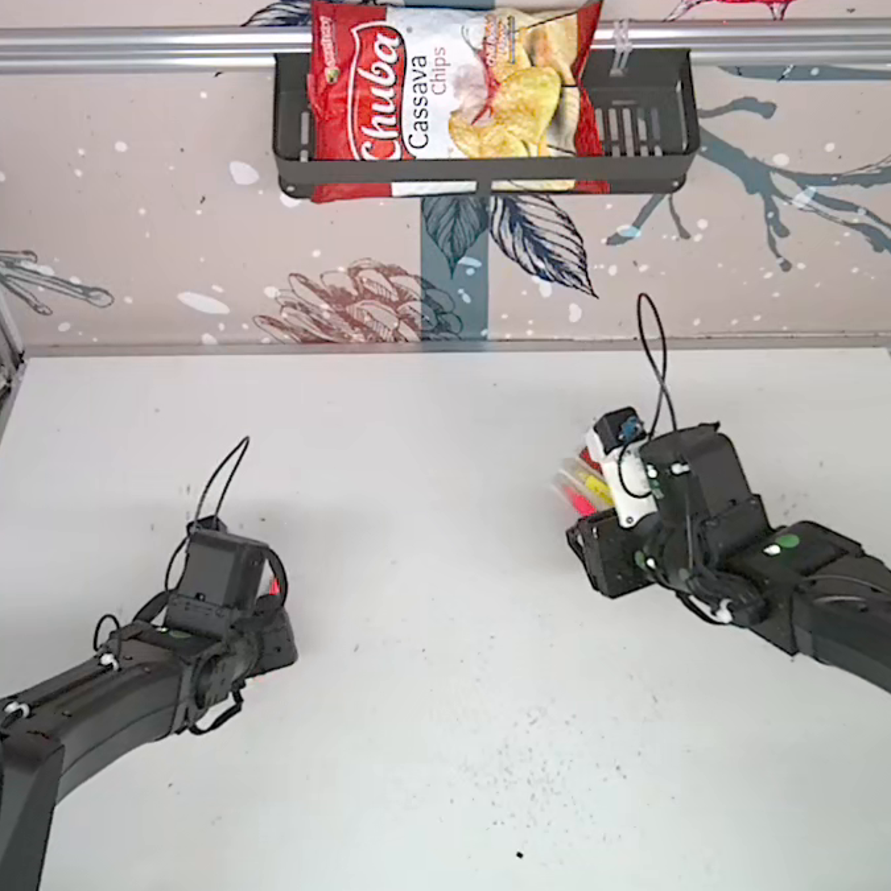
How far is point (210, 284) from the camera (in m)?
1.211
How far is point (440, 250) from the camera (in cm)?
117.6
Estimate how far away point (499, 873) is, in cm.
83.6
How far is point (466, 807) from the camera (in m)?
0.868
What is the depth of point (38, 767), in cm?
46.4
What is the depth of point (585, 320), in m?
1.254
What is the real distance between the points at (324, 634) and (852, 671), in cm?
54.1
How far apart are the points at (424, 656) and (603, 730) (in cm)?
18.6
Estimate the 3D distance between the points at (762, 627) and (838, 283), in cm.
72.7
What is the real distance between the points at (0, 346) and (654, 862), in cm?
97.1
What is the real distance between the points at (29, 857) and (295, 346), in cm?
87.5
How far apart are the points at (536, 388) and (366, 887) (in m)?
0.620
